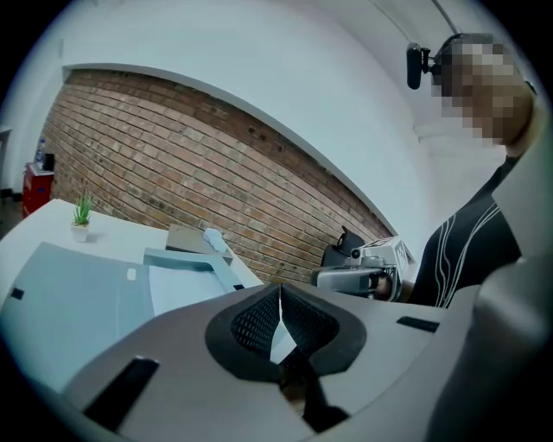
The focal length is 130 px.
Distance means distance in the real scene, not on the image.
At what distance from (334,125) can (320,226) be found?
0.65 metres

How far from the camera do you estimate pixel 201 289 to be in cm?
29.8

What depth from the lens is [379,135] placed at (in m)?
0.70

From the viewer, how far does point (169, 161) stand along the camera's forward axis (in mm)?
529

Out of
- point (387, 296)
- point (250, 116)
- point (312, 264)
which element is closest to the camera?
point (387, 296)

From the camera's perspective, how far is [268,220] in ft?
2.49

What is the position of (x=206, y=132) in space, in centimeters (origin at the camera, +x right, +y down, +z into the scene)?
(-36.8, -45.7, 56.0)

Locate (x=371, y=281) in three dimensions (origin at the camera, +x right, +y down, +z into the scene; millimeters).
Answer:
(130, 86, 146)

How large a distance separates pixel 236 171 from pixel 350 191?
819mm

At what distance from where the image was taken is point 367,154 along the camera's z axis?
713 mm

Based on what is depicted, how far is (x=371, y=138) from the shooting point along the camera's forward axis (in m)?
0.69

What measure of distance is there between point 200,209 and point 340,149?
84.7 centimetres

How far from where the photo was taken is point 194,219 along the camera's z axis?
62.8 cm

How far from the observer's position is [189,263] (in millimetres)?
314

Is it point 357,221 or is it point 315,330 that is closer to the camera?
point 315,330

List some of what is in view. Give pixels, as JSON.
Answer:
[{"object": "folder", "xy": [79, 294]}]

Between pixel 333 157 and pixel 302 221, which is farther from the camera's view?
pixel 302 221

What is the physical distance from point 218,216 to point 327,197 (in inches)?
27.62
